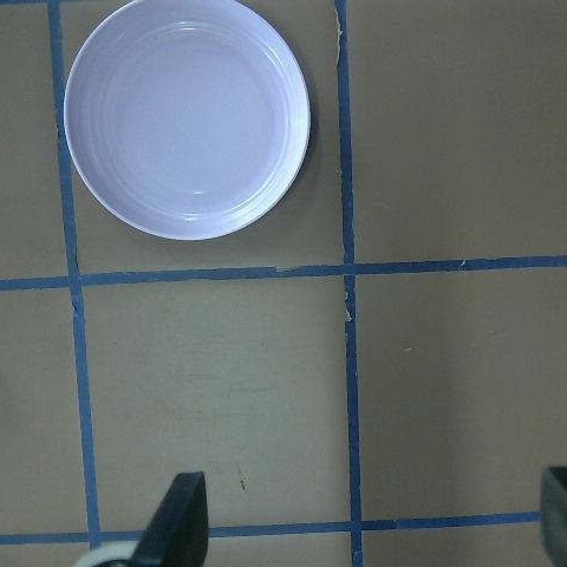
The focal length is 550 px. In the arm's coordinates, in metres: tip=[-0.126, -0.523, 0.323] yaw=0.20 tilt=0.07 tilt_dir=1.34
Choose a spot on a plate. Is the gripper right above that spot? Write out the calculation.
Plate: at (187, 100)
Going straight down, the gripper lands at: (334, 331)
Gap right in the picture ≈ -0.121 m
Gap up in the picture ≈ 0.203 m
Picture right, in the arm's axes = (cos(yaw), sin(yaw)) = (cos(0.20), sin(0.20)) = (0.980, 0.199)
Picture up, in the arm's axes = (-sin(yaw), cos(yaw)) = (-0.199, 0.980)
Move = gap right · picture right + gap up · picture up = -0.121 · (0.980, 0.199) + 0.203 · (-0.199, 0.980) = (-0.159, 0.175) m
New position = tip + move = (-0.126, -0.523) + (-0.159, 0.175) = (-0.285, -0.348) m
Distance to move = √((-0.159)² + 0.175²) = 0.236 m
Lined up (within 0.02 m)? 0.236 ≥ 0.02, so no
